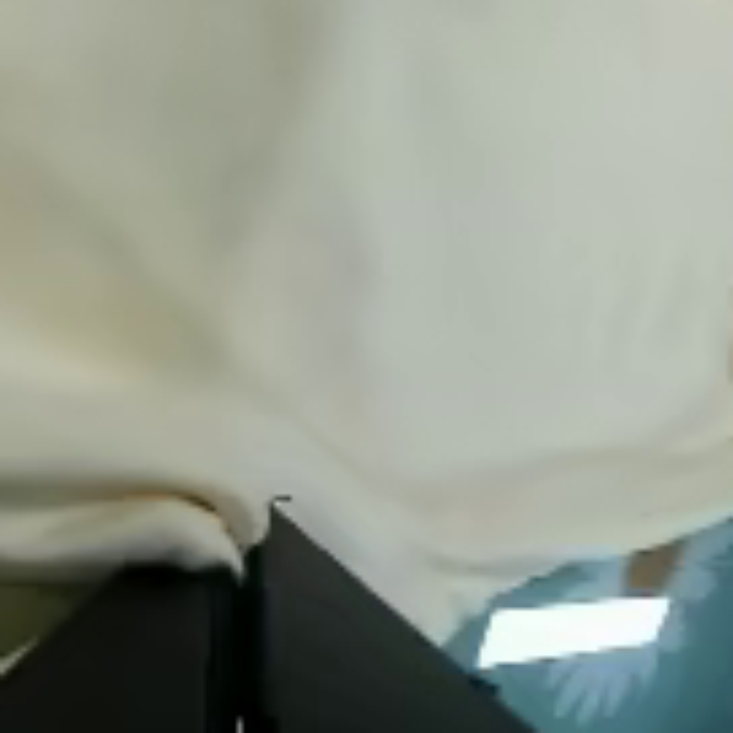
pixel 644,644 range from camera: 47 cm
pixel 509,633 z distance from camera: 39 cm
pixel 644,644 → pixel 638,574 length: 4 cm
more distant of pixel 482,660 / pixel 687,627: Pixel 687,627
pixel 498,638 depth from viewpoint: 39 cm
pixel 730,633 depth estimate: 53 cm
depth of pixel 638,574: 45 cm
